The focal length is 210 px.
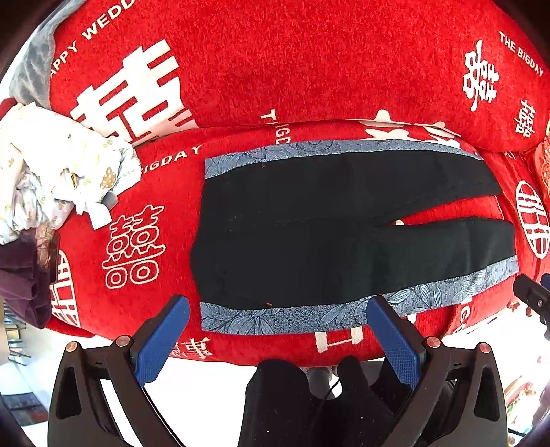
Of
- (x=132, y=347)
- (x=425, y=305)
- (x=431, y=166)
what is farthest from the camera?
(x=431, y=166)

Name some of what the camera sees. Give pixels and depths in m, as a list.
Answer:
- red backrest (292, 62): 0.301 m
- red sofa seat (138, 206): 0.417 m

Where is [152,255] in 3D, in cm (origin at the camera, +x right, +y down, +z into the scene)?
(-25.1, 4.5, 38.0)

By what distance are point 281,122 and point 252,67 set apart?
148 millimetres

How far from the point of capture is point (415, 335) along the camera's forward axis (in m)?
0.070

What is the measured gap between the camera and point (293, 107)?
391mm

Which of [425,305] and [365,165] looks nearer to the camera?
[425,305]

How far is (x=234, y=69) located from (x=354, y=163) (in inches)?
11.93

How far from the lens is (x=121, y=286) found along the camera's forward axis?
36.5 centimetres

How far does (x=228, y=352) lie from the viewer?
1.150 ft

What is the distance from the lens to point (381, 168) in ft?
1.240

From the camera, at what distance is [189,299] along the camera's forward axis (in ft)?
1.179

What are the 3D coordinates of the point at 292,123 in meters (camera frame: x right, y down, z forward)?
(0.039, -0.262, 0.460)

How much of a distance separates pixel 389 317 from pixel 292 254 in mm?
248

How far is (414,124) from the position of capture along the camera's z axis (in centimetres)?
41.5

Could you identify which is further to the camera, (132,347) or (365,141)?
(365,141)

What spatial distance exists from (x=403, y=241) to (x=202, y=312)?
1.170ft

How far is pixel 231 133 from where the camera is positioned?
1.521 feet
